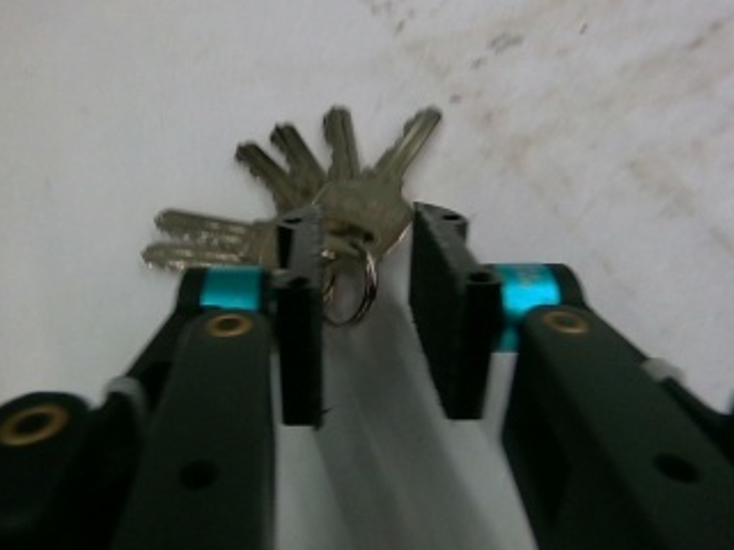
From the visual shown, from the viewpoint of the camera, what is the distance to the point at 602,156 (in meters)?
0.123

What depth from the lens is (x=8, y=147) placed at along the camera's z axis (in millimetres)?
154

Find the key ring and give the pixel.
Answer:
[354,285]

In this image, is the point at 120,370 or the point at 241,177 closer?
the point at 120,370

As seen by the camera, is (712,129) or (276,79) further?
(276,79)

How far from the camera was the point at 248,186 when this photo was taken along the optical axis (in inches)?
5.27

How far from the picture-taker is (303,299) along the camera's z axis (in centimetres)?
7.6

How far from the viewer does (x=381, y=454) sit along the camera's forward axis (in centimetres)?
10.2

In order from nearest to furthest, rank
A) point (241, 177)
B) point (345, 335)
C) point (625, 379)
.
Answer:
point (625, 379)
point (345, 335)
point (241, 177)

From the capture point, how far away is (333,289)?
0.359 ft

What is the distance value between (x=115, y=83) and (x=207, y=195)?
0.204ft

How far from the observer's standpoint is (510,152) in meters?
0.127

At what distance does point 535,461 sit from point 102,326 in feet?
0.345

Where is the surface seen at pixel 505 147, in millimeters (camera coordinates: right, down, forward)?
(34, -32, 127)

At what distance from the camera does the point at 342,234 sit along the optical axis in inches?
4.42

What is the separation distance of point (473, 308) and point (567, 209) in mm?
54

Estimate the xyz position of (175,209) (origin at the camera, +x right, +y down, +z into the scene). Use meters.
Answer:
(-0.053, -0.018, 0.134)

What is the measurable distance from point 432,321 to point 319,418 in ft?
0.086
